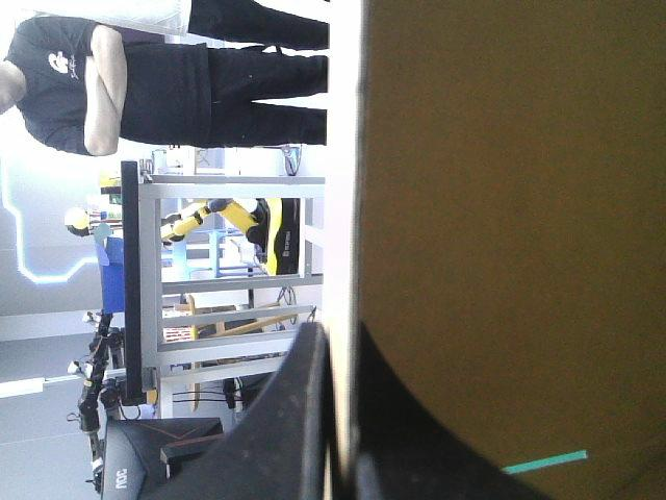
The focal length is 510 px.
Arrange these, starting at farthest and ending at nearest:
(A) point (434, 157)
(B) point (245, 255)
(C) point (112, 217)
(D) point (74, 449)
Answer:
(B) point (245, 255) → (D) point (74, 449) → (C) point (112, 217) → (A) point (434, 157)

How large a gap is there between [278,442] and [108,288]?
6.390ft

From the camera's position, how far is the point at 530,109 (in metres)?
0.166

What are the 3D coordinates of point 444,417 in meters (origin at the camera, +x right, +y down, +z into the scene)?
(0.039, 0.065, 0.175)

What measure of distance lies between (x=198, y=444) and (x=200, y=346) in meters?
0.450

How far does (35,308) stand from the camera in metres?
4.559

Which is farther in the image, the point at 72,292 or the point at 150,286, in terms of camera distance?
the point at 72,292

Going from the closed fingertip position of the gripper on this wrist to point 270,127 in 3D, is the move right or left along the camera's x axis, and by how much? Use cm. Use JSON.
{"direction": "left", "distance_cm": 21.6}

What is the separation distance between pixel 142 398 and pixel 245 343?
0.380 m

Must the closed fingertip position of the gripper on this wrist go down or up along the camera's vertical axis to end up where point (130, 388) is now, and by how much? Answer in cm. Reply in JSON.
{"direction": "down", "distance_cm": 47.4}

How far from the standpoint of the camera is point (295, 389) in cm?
8.7

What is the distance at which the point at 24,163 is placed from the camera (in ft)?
13.813

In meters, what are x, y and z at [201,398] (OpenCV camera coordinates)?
(-0.579, 0.791, 2.351)

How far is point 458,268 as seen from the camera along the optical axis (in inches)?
6.62

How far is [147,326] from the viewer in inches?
64.01

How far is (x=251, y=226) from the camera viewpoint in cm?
346.4

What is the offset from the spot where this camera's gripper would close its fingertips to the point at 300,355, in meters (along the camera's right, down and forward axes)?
(-0.007, -0.006, -0.022)

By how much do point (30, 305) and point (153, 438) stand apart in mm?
3700

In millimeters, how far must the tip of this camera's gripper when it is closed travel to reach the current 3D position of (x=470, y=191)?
76

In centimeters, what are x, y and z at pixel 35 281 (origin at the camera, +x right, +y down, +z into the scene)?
(-253.7, 49.8, 450.5)

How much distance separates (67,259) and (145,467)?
11.971 feet

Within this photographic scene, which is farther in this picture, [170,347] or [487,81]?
[170,347]

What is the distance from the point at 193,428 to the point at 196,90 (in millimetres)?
1054

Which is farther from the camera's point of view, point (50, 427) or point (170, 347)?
point (50, 427)

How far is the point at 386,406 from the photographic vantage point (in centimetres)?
8.1

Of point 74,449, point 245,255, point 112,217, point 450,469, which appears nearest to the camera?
point 450,469

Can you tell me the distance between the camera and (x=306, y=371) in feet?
0.303
